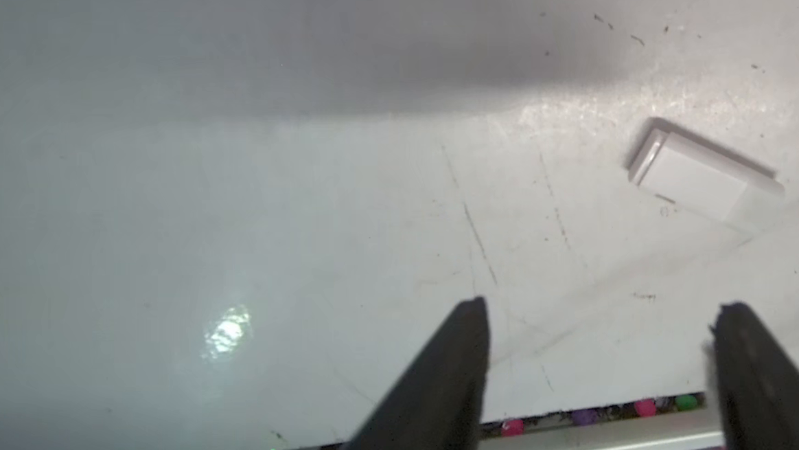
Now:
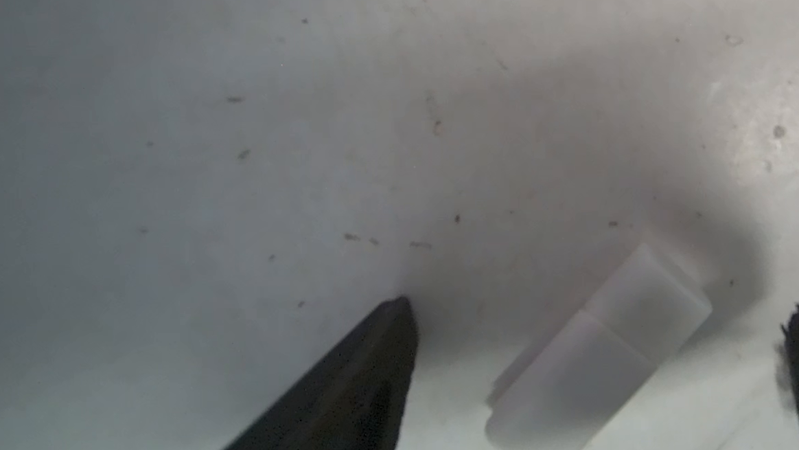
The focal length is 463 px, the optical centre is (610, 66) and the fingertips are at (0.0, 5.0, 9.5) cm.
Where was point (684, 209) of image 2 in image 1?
[798, 72]
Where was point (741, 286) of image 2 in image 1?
out of view
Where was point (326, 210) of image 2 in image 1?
out of view
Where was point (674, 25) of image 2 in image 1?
out of view
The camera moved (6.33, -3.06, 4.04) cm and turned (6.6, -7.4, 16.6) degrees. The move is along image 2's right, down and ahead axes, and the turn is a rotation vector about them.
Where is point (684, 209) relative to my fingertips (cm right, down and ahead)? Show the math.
Same point in image 1: (798, 72)
Lens distortion: small
Corrected for the turn = (798, 72) rotated by (-6.6, 7.4, -16.6) degrees = (873, 60)
Disparity in x = 873 − 684 = 189 px
Pixels from centre = 873 − 610 = 263 px
Depth = (focal length × move right − pixels from centre × move ahead) ÷ disparity = (463 × 6.33 − 263 × 4.04) ÷ 189 = (2930.79 − 1062.52) ÷ 189 = 1868.27 ÷ 189 = 9.9 cm
Right of the camera ≈ 1.6 cm
Down from the camera ≈ 2.9 cm
Offset = (right, down, depth) − fingertips = (1.6, 2.9, 9.9) − (0.0, 5.0, 9.5) = (1.6, -2.1, 0.4) cm
Would closing now pinch that exact spot? maybe
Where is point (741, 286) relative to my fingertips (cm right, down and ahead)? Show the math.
Same point in image 1: out of view, so can't triangulate
Estimated depth ≈ 10.5 cm
Right of the camera ≈ 3.0 cm
Down from the camera ≈ 4.7 cm
Offset = (right, down, depth) − fingertips = (3.0, 4.7, 10.5) − (0.0, 5.0, 9.5) = (3.0, -0.3, 1.0) cm
Would closing now pinch that exact spot? maybe
